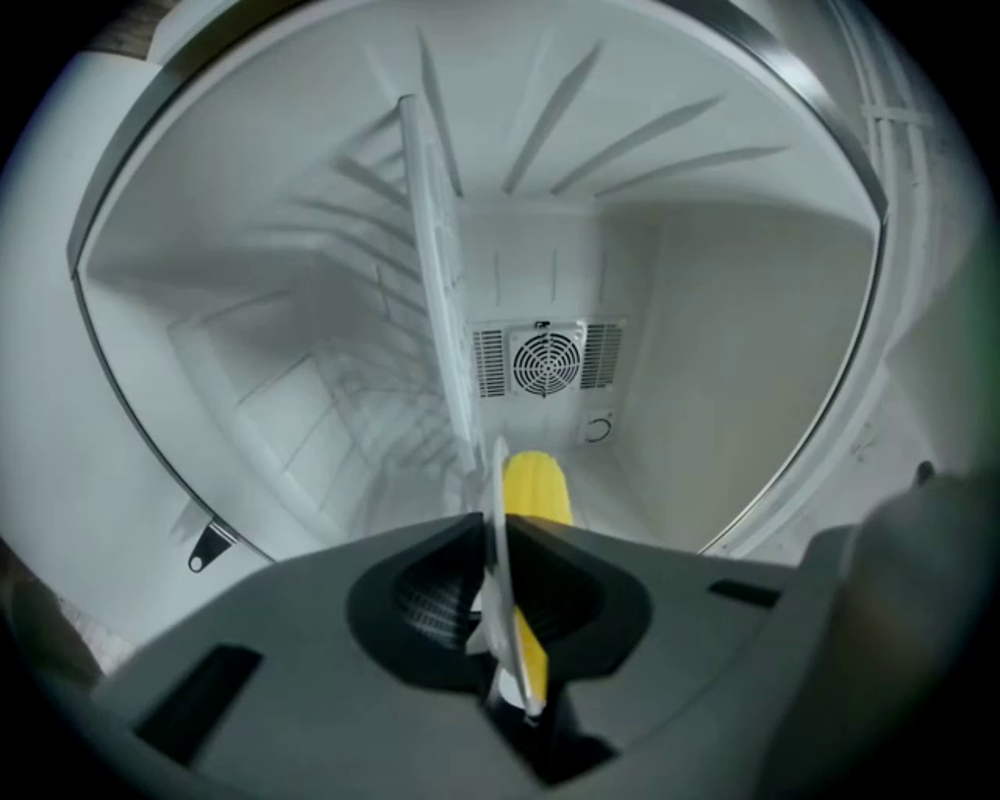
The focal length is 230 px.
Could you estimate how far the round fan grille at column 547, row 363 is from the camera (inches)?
Approximately 10.4 in
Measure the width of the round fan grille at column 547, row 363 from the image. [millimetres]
Approximately 81 mm
